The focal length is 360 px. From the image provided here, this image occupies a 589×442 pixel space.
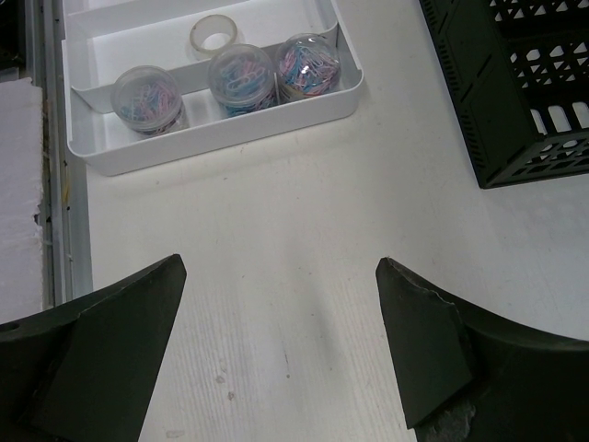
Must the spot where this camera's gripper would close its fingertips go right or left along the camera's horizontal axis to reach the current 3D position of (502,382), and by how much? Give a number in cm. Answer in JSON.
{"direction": "right", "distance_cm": 4.2}

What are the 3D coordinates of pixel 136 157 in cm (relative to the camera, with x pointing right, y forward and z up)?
(-14.5, 32.8, 6.4)

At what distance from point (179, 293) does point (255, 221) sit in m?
0.185

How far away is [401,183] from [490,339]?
279 millimetres

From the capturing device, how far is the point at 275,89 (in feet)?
1.056

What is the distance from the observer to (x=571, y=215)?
31.8 centimetres

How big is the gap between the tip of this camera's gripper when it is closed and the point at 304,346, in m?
0.169

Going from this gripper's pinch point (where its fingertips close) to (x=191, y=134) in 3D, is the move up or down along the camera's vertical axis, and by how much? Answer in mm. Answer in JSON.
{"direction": "up", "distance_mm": 98}

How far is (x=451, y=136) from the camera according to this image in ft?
1.135

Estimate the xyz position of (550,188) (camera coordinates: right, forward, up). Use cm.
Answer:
(23.5, 32.6, 3.5)

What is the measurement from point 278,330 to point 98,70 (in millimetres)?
330

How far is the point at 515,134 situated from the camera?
27.1 centimetres

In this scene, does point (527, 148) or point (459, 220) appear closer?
point (527, 148)

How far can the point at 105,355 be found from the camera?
3.54 inches

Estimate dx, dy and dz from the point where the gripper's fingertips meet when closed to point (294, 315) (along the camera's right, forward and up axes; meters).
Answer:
(0.006, 0.155, -0.058)

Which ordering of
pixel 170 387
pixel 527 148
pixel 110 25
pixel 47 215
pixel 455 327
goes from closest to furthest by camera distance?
pixel 455 327 → pixel 527 148 → pixel 170 387 → pixel 47 215 → pixel 110 25

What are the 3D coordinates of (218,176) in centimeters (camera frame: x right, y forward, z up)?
(-7.3, 34.5, 4.8)

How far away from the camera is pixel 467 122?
1.095 ft

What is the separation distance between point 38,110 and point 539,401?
0.468 metres

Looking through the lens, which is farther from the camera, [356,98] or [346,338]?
[356,98]

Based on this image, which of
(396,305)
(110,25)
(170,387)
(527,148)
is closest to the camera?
(396,305)

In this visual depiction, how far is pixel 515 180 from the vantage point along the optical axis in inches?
12.60

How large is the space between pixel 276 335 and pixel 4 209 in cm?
28.8

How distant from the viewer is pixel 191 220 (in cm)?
33.3

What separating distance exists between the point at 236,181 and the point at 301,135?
7.8 cm

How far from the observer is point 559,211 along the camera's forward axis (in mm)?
320

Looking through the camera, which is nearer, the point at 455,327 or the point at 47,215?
the point at 455,327
